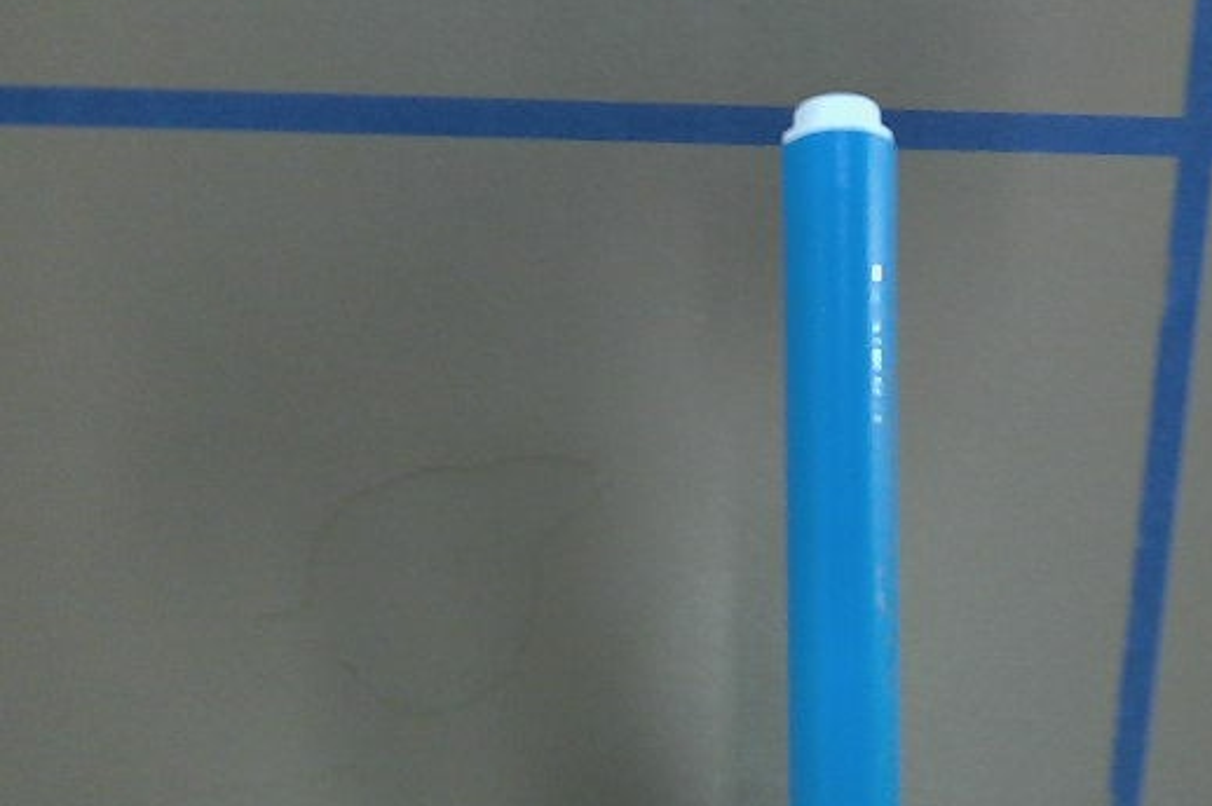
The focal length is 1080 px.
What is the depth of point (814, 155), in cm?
13.2
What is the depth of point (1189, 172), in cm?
29.4
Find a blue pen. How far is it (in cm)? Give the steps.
Position in the image: (835, 148)
Endpoints: (789, 534), (897, 533)
Apparent size = sqrt((897 - 789)^2 + (534 - 533)^2) = 108 px
Real size ≈ 1.4 cm
Depth = focal length * real size / apparent size = 1080 * 1.4 / 108 = 14.0 cm
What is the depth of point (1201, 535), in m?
0.318
